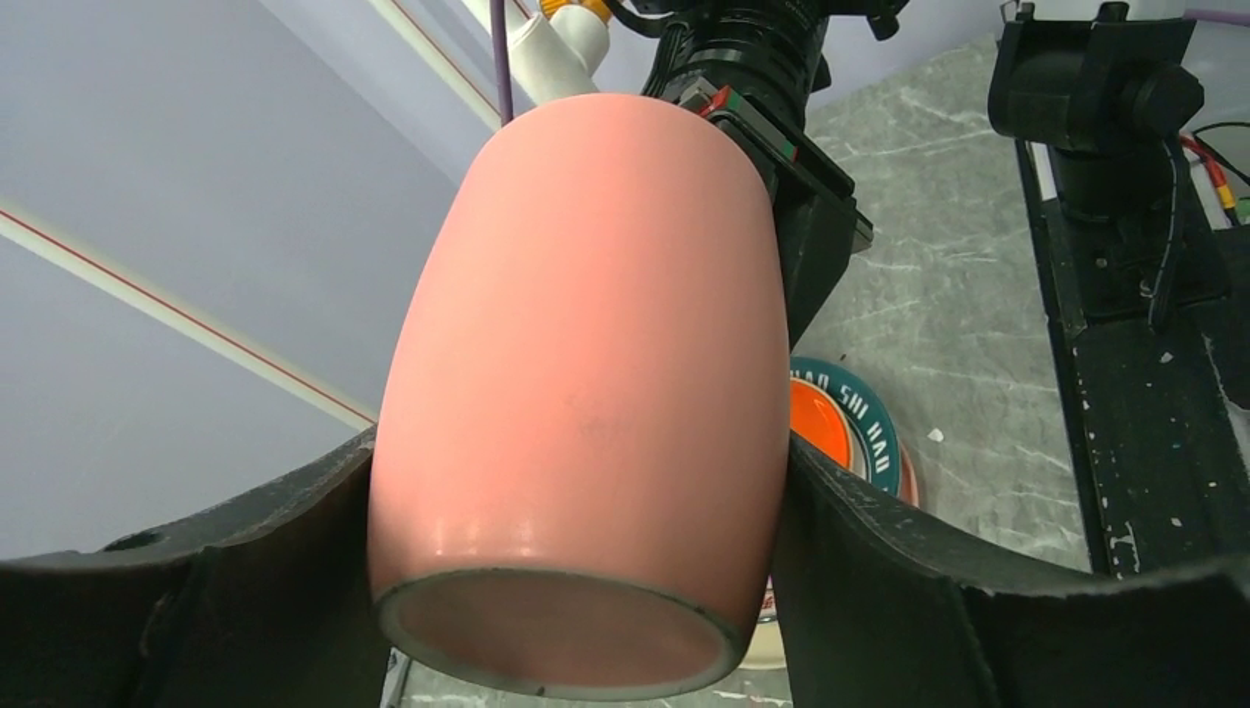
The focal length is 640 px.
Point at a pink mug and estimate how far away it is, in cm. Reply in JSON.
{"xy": [580, 457], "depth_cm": 8.9}
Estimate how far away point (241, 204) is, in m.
0.712
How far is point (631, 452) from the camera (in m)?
0.091
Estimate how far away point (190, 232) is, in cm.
66.6
